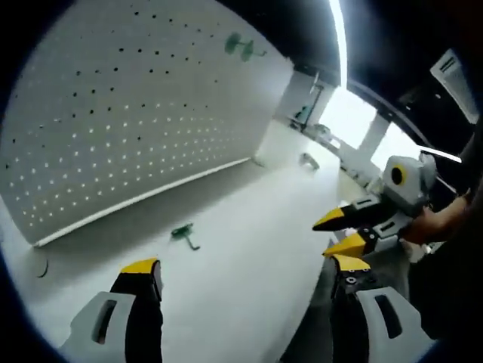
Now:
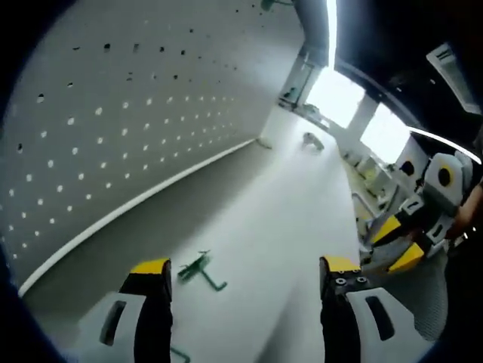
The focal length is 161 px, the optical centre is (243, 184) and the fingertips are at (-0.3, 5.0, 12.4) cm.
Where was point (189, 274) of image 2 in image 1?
[177, 238]
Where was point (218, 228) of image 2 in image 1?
[203, 215]
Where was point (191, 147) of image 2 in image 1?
[188, 163]
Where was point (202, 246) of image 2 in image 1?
[187, 222]
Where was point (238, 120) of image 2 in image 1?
[230, 143]
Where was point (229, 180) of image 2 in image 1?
[219, 188]
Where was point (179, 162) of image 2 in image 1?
[175, 174]
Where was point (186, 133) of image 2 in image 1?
[182, 152]
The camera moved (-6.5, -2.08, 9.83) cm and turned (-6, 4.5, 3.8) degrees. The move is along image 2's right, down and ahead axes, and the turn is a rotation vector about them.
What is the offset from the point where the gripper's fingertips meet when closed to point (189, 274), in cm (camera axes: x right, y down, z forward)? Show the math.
Match in image 1: (177, 238)
Lens distortion: too large to triangulate
Estimated depth ≈ 13.8 cm
Right of the camera ≈ -5.6 cm
Down from the camera ≈ 9.1 cm
Offset = (right, down, depth) − fingertips = (-5.6, 9.1, 13.8) − (-0.3, 5.0, 12.4) = (-5.3, 4.1, 1.4) cm
Between the fingers? no
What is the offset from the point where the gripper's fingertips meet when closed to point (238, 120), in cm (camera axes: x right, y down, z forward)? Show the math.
Match in image 1: (230, 143)
Lens distortion: small
Without the rotation = (230, 143) rotated by (6, -4.5, -3.8) degrees = (213, 125)
Disparity in x = 213 − 238 = -25 px
Pixels from centre = 213 − 243 = -30 px
Depth = (focal length × move right − pixels from centre × move ahead) ÷ disparity = (161 × (-6.5) − (-30) × 9.83) ÷ (-25) = (-1046.5 − (-294.9)) ÷ (-25) = -751.6 ÷ (-25) = 30.1 cm
Right of the camera ≈ -1.2 cm
Down from the camera ≈ -12.8 cm
Offset = (right, down, depth) − fingertips = (-1.2, -12.8, 30.1) − (-0.3, 5.0, 12.4) = (-0.9, -17.8, 17.7) cm
Between the fingers? no
